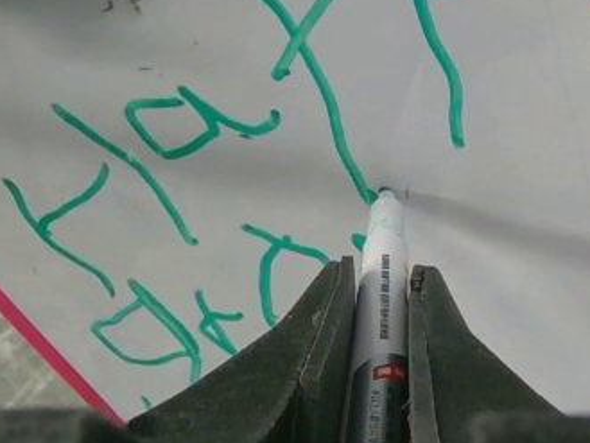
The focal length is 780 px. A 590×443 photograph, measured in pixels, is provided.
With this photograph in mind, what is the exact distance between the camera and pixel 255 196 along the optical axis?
0.21 meters

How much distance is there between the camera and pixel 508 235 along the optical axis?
0.20 m

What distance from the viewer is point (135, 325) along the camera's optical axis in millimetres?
253

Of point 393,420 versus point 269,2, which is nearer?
point 393,420

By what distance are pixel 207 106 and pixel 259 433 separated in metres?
0.13

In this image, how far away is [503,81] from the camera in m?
0.17

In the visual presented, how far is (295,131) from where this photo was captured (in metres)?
0.19

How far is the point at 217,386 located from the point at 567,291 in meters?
0.14

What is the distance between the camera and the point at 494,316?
213mm

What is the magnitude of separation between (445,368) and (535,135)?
0.10 meters

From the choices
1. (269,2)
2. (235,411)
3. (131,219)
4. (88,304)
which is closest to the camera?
(235,411)

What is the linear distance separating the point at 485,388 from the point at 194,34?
0.406 feet

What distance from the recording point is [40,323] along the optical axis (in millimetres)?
262

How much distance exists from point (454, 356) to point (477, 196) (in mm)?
99

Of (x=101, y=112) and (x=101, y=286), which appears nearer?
(x=101, y=112)

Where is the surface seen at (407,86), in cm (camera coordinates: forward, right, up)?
(17.7, 2.6, 3.1)

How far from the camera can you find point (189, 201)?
0.22 meters

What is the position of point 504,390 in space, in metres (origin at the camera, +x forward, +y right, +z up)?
(0.086, 0.024, -0.019)

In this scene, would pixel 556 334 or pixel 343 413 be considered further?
pixel 556 334

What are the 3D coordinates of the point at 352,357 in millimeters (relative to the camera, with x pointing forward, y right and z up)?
(122, 9, -21)

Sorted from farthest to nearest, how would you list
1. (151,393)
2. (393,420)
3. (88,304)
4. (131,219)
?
1. (151,393)
2. (88,304)
3. (131,219)
4. (393,420)

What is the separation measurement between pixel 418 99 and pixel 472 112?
0.01m

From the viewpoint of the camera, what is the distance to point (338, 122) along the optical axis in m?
0.19
